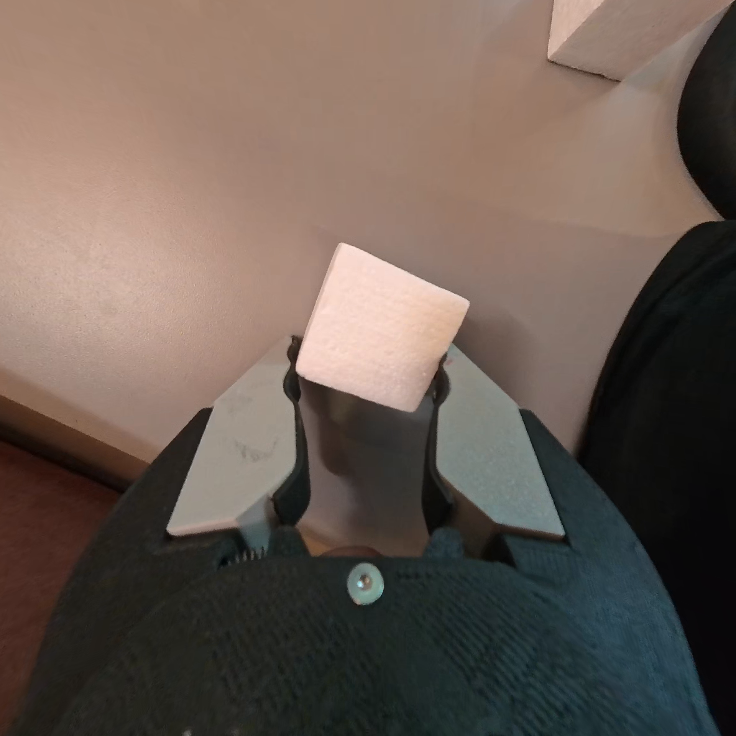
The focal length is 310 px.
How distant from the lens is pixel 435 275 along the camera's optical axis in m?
0.16

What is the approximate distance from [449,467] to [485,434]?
0.63 inches

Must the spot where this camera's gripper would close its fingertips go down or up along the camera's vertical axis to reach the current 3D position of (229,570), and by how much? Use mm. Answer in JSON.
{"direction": "down", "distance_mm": 49}

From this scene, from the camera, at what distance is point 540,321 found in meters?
0.18

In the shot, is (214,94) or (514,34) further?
(514,34)

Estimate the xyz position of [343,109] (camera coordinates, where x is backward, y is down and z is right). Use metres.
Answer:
(-0.143, -0.120, -0.011)

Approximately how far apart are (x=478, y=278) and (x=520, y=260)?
2.7cm

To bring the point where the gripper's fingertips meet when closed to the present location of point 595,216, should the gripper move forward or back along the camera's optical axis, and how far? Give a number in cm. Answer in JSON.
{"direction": "forward", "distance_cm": 2.7}

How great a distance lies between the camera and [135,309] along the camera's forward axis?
138 millimetres

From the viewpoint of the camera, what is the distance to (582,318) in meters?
0.19

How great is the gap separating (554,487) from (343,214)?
0.461 ft

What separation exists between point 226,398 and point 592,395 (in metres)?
0.21

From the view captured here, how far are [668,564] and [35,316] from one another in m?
0.31

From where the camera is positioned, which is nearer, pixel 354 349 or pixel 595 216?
pixel 354 349

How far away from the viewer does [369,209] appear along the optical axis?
153 millimetres

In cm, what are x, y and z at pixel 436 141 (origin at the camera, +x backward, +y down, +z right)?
(-15.4, -11.3, 3.4)

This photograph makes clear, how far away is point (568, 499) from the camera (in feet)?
0.22

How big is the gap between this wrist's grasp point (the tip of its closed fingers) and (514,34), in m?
0.17

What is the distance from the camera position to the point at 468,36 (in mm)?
150

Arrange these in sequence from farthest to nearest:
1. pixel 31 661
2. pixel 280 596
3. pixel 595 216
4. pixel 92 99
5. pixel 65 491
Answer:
pixel 595 216
pixel 65 491
pixel 92 99
pixel 31 661
pixel 280 596

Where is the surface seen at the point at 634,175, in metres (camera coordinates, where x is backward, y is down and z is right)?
(-0.180, -0.112, 0.155)

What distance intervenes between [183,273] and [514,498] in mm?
153

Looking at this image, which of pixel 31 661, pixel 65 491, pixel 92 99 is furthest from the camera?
pixel 65 491

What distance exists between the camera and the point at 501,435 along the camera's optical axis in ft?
0.27

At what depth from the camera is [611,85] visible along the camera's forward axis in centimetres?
16.9

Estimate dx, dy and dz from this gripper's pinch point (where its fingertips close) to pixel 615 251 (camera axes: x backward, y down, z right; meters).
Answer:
(-0.033, -0.055, 0.149)

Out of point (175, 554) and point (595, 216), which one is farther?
point (595, 216)
